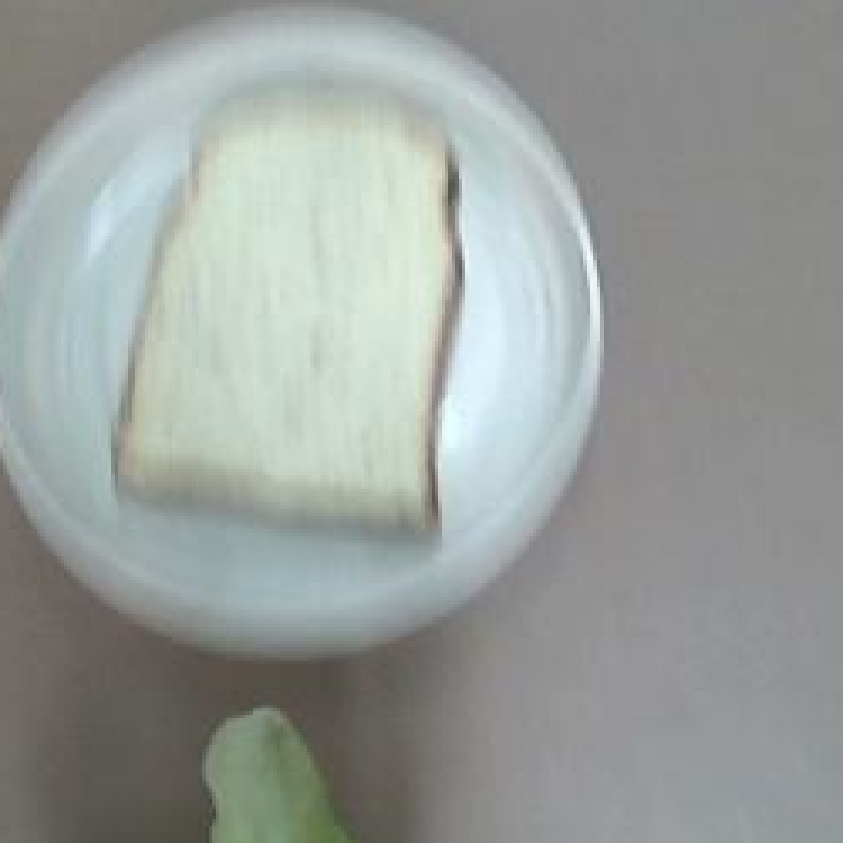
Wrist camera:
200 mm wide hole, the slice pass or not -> yep
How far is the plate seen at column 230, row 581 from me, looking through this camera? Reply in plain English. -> The range from the camera to the plate seen at column 230, row 581 is 420 mm.
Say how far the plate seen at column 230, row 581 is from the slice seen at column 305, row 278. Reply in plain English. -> The vector from the plate seen at column 230, row 581 to the slice seen at column 305, row 278 has a length of 101 mm.
